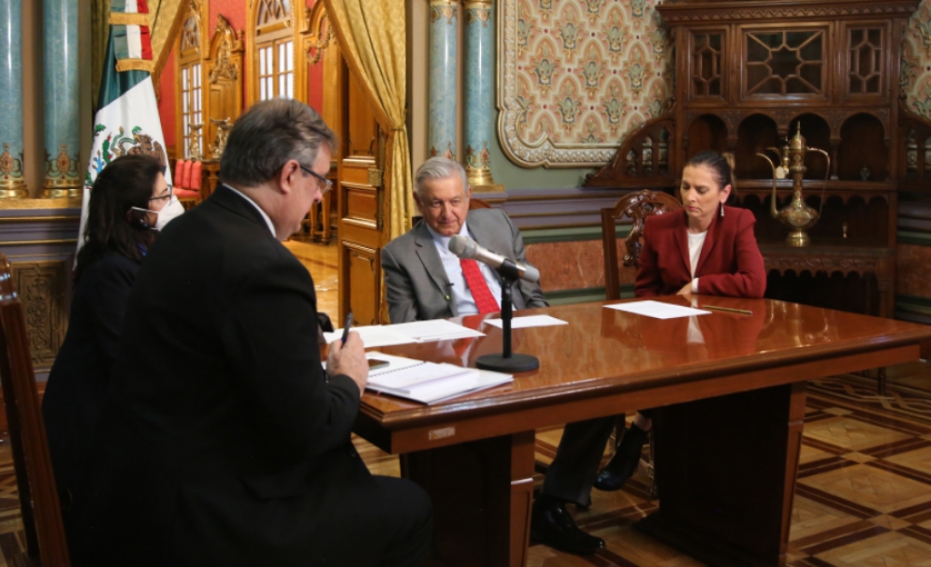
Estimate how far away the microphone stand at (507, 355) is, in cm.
210.2
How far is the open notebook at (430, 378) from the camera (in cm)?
192.6
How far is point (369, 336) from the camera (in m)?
2.46
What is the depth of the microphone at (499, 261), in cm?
194.9
